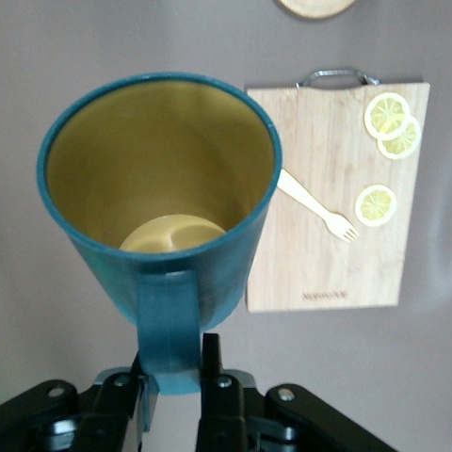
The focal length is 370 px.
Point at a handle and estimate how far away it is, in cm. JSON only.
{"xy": [167, 296], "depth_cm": 10.7}
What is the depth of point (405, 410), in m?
0.660
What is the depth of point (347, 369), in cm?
62.8
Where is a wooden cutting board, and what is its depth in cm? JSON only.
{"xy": [305, 268], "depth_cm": 55.6}
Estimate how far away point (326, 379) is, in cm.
63.4
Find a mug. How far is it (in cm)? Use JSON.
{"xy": [158, 167], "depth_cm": 17.9}
